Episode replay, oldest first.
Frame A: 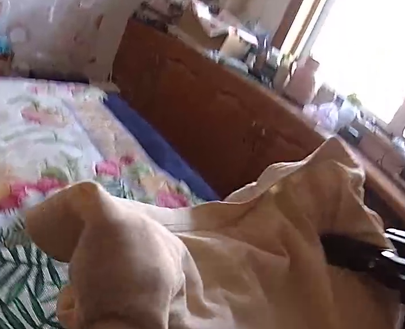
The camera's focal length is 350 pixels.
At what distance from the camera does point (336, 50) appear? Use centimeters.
approx. 177 centimetres
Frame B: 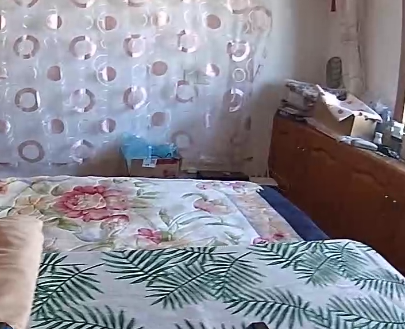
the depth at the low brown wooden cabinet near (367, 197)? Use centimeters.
approx. 161 centimetres
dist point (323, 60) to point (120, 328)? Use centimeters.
approx. 250 centimetres
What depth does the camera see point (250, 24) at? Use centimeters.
approx. 215 centimetres
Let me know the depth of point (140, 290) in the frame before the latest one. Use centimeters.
approx. 8 centimetres
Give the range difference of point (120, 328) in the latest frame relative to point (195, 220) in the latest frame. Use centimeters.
approx. -87 centimetres
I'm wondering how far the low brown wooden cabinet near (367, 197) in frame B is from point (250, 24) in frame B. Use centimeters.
approx. 125 centimetres
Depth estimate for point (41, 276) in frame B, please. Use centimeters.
approx. 36 centimetres
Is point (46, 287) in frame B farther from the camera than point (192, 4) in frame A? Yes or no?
no
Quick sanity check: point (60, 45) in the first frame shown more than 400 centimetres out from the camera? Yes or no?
no
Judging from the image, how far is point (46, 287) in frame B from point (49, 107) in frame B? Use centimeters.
approx. 174 centimetres
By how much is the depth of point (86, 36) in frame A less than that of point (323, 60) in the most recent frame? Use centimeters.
57 centimetres
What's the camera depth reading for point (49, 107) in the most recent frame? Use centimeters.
approx. 187 centimetres
